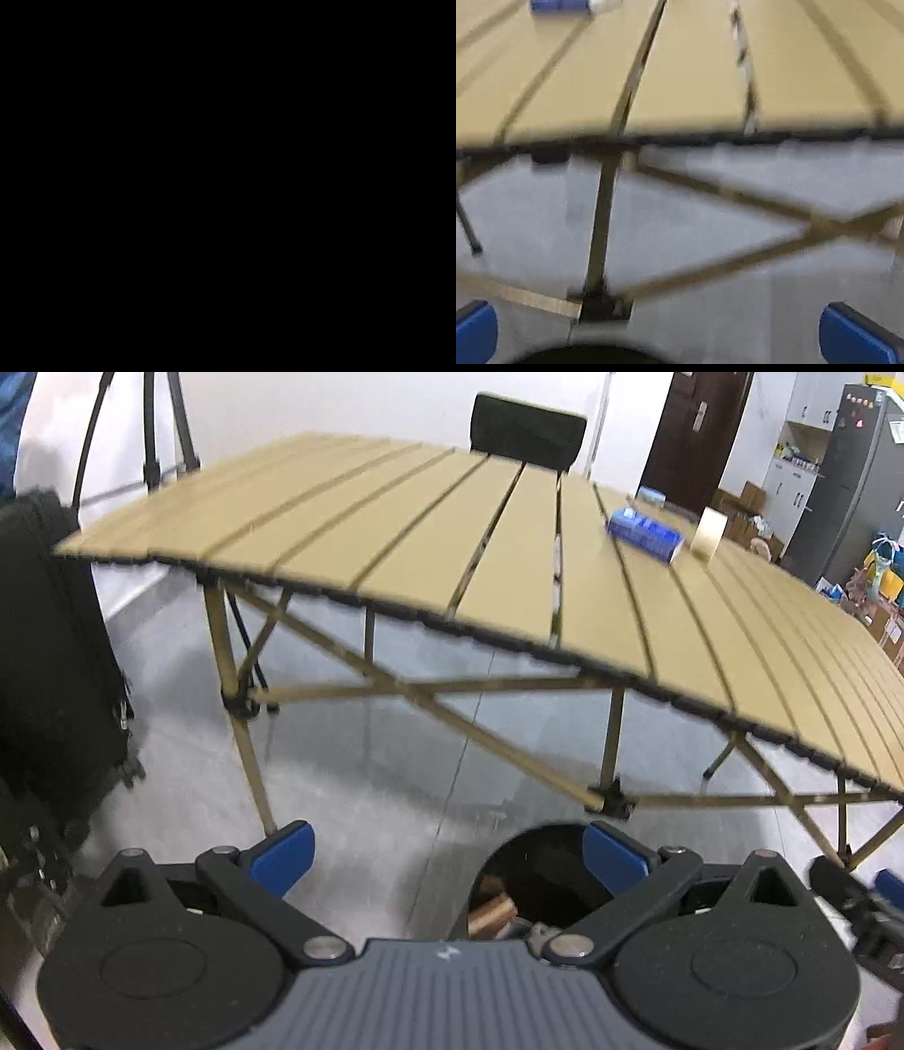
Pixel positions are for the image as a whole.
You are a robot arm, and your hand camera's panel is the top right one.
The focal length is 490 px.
Q: Distance of the slatted table at pixel (792, 41) from the lens?
A: 289 millimeters
B: 615 millimeters
A: A
Q: Figure out the depth difference between point (892, 324) and the closer point (680, 100)
A: 220 millimeters
B: 449 millimeters
C: 108 millimeters
D: 53 millimeters
A: B
Q: Quick one: depth of point (486, 131)?
A: 1590 millimeters
B: 439 millimeters
C: 231 millimeters
D: 836 millimeters
A: C
